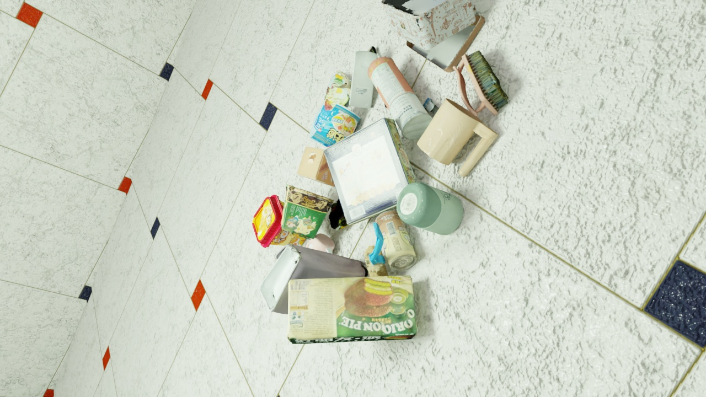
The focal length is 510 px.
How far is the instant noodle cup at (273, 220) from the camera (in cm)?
132.3
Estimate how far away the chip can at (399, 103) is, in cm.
112.2
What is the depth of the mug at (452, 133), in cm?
97.2
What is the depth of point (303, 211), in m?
1.157
